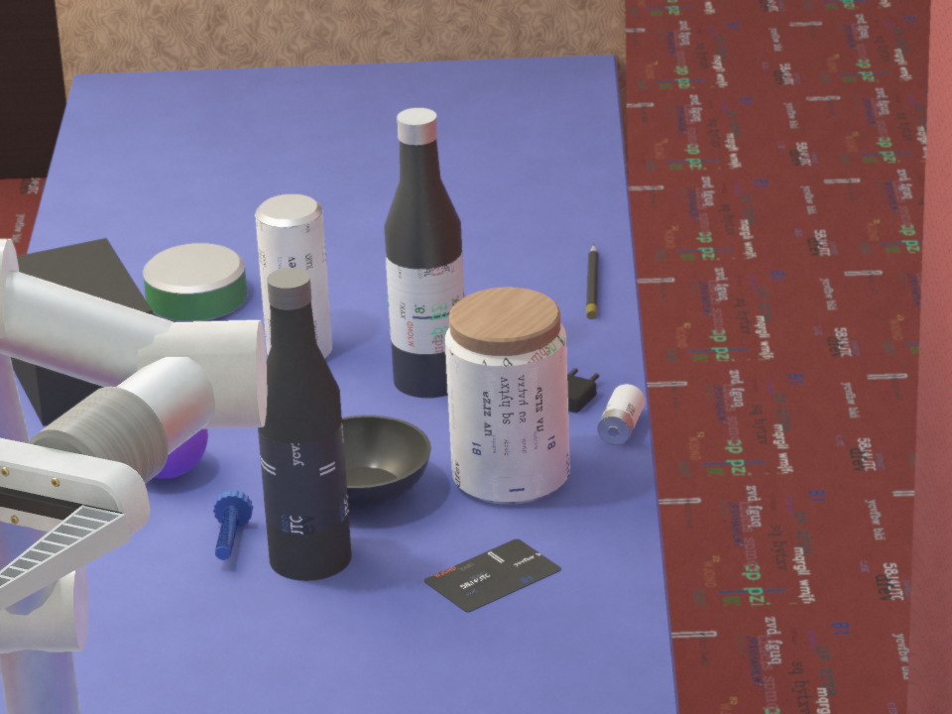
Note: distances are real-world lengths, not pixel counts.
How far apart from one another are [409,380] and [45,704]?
56.9 cm

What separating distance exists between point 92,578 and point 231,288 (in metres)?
0.398

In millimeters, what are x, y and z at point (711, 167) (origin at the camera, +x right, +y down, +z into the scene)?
(356, -287, 4756)

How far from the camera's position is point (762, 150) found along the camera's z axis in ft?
15.746

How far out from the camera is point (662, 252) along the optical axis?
452.1 cm

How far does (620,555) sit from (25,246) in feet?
8.152

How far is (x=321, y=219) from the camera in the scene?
248.5 cm

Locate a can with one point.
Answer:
(195, 283)

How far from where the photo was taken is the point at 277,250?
8.126 ft

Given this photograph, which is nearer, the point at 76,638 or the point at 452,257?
the point at 76,638

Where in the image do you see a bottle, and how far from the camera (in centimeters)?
(421,261), 242.2 centimeters

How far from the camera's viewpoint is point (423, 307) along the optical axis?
2442 mm

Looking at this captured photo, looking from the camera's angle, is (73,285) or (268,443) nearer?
(268,443)

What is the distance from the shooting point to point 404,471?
237.2 centimetres

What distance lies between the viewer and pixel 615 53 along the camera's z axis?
3042mm

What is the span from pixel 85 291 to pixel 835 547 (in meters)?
1.563

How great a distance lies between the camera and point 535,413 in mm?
2300

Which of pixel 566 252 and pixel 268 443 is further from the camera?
pixel 566 252

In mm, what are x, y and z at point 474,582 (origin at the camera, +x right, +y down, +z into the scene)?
(-1, 161, 2249)
